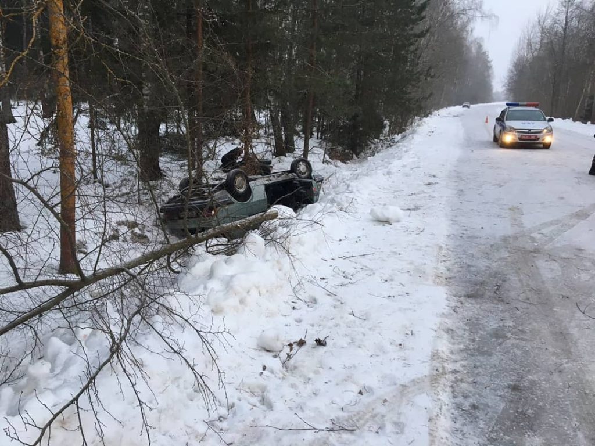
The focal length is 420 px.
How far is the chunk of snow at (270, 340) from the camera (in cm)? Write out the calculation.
Edges: (256, 341), (283, 341)
Physical size ≈ 25.4 cm
Size in the image = 283 − 256 = 27 px
Depth = focal length × physical size / size in the image = 420 × 25.4 / 27 = 395.1 cm
